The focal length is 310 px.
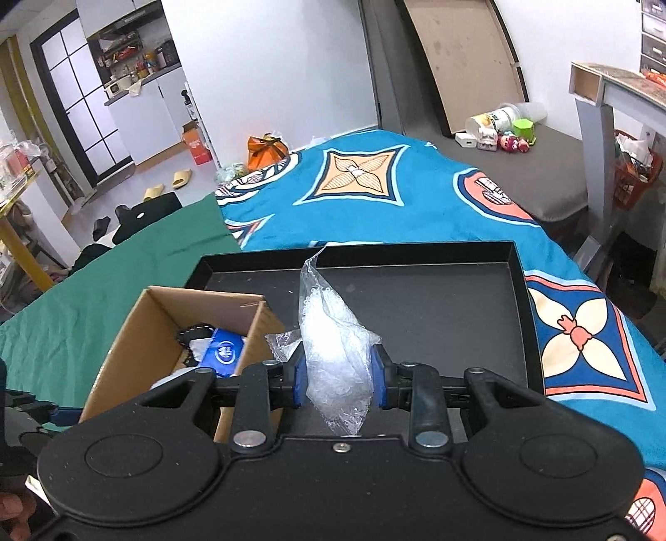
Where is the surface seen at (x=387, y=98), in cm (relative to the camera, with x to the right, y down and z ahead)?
(23.8, -92.7, 143.5)

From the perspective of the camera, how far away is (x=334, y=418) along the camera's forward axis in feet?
0.416

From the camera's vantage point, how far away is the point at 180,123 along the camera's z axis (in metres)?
2.129

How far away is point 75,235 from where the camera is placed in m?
1.836

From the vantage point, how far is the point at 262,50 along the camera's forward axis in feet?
3.807

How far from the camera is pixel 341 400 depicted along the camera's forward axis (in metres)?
0.124

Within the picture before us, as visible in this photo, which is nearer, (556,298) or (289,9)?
(556,298)

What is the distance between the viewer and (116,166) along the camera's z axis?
2456mm

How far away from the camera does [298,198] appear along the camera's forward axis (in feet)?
1.726

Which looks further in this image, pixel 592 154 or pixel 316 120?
pixel 316 120

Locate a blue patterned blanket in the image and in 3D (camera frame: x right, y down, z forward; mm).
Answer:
(375,183), at (55, -151, 502)

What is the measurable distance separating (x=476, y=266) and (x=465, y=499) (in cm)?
32.6

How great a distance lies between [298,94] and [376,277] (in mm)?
1396

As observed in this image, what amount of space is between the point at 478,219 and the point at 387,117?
4.559 ft

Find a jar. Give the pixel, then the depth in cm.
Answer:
[500,129], 60.3 cm

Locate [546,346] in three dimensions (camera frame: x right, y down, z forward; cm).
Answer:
(20.3, 7.1, 25.4)

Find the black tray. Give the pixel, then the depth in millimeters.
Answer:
[416, 308], 318 millimeters

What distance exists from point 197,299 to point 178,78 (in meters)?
2.544

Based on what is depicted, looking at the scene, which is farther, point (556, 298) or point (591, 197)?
point (591, 197)

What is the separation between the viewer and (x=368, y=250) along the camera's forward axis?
13.89 inches
